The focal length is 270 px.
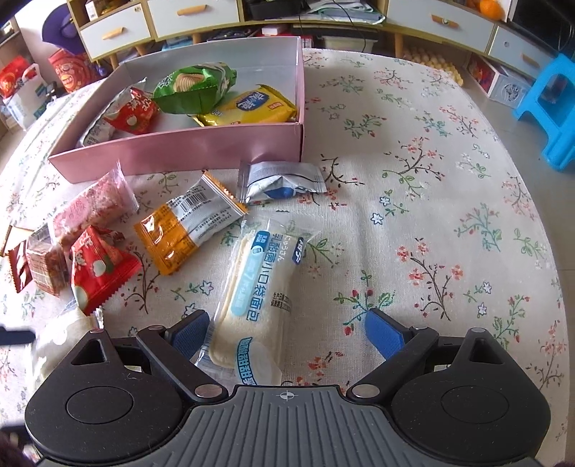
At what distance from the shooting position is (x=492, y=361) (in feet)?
0.206

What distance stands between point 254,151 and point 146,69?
0.860 ft

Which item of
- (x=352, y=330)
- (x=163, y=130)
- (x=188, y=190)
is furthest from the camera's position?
(x=163, y=130)

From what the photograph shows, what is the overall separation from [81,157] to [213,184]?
0.137 meters

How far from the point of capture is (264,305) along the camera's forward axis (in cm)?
13.9

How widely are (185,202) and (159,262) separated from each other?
0.047 m

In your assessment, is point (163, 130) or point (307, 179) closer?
point (307, 179)

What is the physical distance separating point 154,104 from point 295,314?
25.4 cm

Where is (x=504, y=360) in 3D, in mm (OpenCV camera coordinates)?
(67, 35, 58)

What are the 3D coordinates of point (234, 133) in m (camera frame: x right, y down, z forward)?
(-0.038, -0.081, 0.176)

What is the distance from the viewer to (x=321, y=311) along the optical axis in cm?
15.7

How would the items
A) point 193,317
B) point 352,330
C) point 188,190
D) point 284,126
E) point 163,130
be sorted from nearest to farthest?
point 193,317, point 352,330, point 284,126, point 188,190, point 163,130

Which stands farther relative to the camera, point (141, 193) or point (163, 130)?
point (163, 130)

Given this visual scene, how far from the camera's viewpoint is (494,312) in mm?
148

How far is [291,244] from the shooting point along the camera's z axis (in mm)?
161

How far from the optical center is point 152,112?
0.230 metres

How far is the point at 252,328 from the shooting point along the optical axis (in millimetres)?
132

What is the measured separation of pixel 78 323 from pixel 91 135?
0.188 metres

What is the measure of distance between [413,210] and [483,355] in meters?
0.139

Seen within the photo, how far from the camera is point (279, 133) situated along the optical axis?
176 mm

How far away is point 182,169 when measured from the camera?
0.210 meters

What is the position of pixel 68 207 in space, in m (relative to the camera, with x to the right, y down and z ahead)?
(-0.183, -0.034, 0.166)

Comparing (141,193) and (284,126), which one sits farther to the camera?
(141,193)
